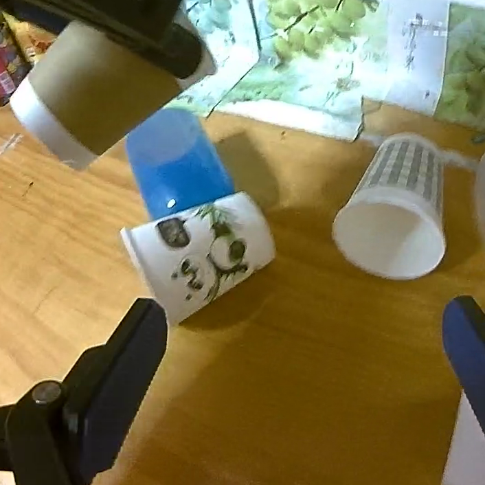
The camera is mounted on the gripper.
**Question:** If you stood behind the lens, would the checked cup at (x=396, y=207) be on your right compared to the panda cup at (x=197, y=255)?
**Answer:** yes

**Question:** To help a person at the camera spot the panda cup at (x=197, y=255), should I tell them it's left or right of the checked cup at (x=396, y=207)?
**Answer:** left

